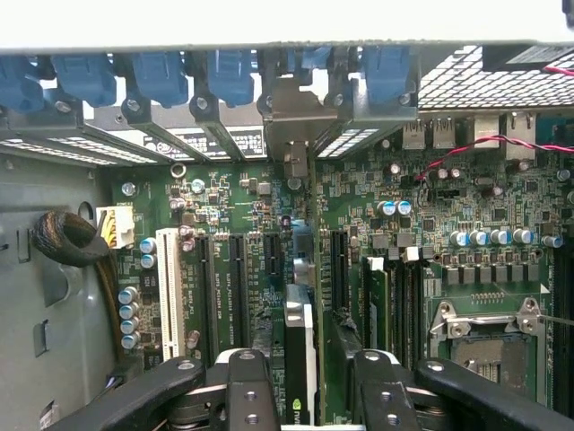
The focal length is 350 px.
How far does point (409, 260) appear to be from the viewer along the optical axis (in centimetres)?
20.3

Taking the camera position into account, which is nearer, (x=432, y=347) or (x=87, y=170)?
(x=87, y=170)

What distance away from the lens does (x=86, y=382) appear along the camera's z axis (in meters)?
0.189

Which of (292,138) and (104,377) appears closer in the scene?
(292,138)

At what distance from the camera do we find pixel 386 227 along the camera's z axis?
0.219 meters

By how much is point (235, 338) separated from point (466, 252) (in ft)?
0.508

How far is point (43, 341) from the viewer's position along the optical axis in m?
0.158

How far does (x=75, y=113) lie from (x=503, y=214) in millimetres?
233

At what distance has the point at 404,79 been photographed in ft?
0.315

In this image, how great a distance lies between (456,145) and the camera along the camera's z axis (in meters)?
0.205

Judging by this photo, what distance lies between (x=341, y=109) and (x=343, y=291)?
5.30 inches

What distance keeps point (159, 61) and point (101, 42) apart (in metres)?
0.025

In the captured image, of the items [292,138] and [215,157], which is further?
[215,157]

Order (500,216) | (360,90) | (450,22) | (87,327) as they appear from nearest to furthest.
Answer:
(450,22) → (360,90) → (87,327) → (500,216)

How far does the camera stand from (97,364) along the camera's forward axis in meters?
0.200

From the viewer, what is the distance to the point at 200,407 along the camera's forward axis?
0.098 metres

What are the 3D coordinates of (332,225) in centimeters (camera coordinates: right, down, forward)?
(2.8, 0.4, 21.8)

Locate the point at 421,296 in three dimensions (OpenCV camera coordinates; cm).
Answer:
(8.5, 4.8, 22.0)

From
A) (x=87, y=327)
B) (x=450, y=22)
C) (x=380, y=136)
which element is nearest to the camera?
(x=450, y=22)

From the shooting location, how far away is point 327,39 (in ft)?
0.217

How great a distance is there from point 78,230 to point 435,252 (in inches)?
7.95

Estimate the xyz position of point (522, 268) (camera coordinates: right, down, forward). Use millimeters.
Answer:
(149, 31, 220)

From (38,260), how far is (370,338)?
0.182 metres
